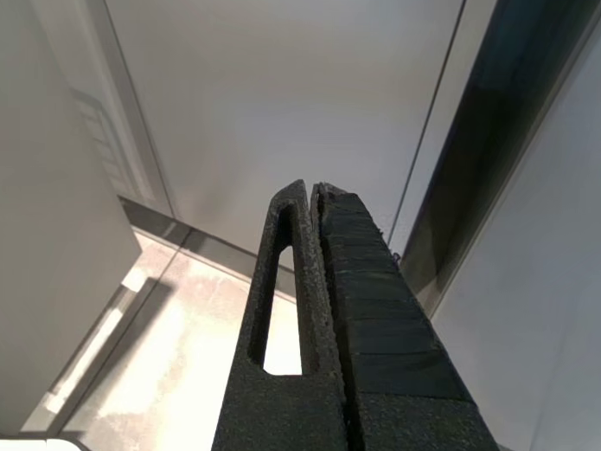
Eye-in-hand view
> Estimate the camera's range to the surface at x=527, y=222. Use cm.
The surface at x=527, y=222 sits 39.2 centimeters from the camera.
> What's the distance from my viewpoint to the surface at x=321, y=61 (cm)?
The range from the camera to the surface at x=321, y=61 is 46.2 centimeters.
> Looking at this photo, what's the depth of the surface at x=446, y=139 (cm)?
The estimated depth of the surface at x=446, y=139 from the camera is 48.3 centimeters.
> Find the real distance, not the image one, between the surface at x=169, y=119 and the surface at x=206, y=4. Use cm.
As the crow flies, the surface at x=169, y=119 to the surface at x=206, y=4 is 18.8 centimeters.
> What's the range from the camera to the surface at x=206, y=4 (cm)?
In this image, the depth of the surface at x=206, y=4 is roughly 46.0 centimeters.
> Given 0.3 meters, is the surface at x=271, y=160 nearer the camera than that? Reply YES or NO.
NO
